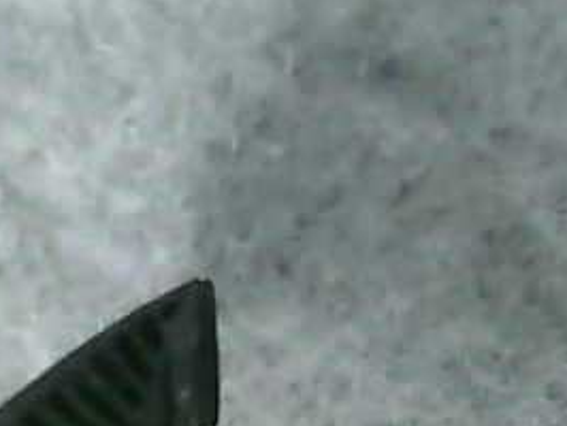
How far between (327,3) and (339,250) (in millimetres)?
33

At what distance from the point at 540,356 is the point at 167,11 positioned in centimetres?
6.8

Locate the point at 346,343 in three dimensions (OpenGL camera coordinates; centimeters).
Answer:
(0.9, -1.8, -13.2)

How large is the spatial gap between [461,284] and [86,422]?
54 mm

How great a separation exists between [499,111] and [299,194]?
28 millimetres

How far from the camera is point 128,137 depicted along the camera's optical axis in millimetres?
123

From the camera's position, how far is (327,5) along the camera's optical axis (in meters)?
0.117

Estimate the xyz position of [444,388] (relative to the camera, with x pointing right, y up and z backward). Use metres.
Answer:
(0.022, -0.024, -0.134)

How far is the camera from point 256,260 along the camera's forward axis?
0.128 m

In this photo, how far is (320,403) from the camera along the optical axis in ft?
0.444

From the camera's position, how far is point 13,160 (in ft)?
0.407

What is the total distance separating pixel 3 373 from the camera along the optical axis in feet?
0.440

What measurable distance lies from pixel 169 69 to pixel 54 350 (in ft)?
0.140

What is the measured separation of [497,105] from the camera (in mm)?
121

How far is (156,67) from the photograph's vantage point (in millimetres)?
120

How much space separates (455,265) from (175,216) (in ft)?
0.124

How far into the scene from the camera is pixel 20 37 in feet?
0.389

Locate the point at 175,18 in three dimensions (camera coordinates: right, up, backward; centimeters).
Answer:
(-1.3, 2.4, -11.8)
